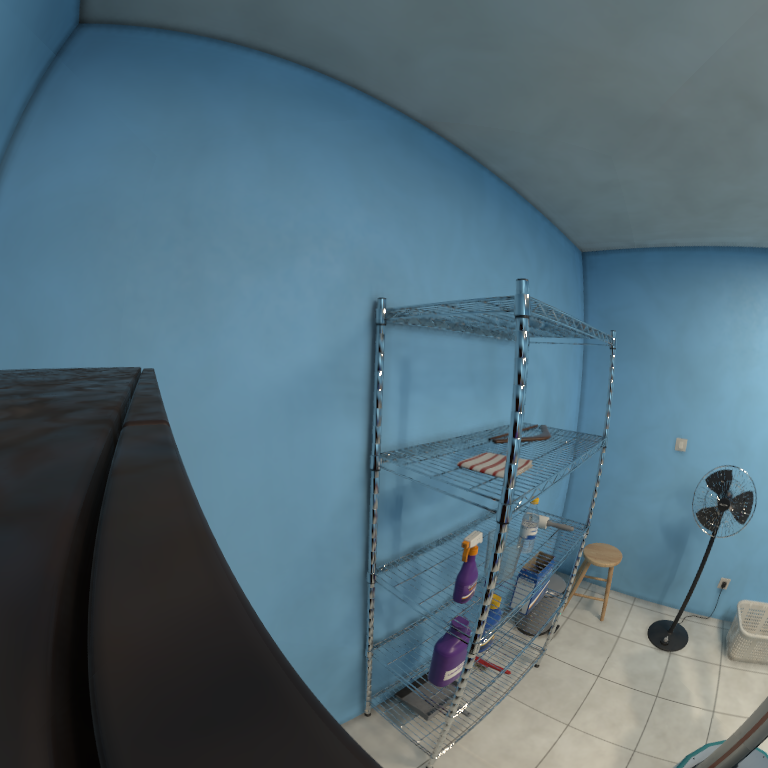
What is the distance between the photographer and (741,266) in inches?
44.94

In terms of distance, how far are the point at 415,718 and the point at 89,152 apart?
7.473ft

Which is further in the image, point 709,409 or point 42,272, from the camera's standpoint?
point 709,409

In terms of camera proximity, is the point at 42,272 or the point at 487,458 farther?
the point at 487,458

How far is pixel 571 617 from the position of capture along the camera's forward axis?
64.09 inches

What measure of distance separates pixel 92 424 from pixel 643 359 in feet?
8.15

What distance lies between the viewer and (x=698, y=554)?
1.34 metres

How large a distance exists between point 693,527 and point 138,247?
9.714 feet

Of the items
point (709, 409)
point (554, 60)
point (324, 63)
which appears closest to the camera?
point (554, 60)

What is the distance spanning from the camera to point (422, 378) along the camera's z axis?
105.0cm

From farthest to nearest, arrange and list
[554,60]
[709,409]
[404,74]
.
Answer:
[709,409] > [404,74] > [554,60]

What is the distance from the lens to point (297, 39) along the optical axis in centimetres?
53.5

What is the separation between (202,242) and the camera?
1.957ft

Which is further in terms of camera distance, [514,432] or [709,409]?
[709,409]

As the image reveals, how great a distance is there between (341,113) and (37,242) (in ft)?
2.79

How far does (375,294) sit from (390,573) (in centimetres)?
91.8

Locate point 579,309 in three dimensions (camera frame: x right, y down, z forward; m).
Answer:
(1.353, -0.516, 2.023)

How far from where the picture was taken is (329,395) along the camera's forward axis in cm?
84.0

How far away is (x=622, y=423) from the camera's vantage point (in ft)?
6.21

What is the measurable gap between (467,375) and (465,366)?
0.04 metres

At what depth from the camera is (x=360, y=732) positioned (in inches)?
36.53

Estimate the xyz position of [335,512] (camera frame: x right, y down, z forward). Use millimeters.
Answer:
(-134, 356, 880)

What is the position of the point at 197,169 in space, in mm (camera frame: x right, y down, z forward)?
(-410, -471, 555)
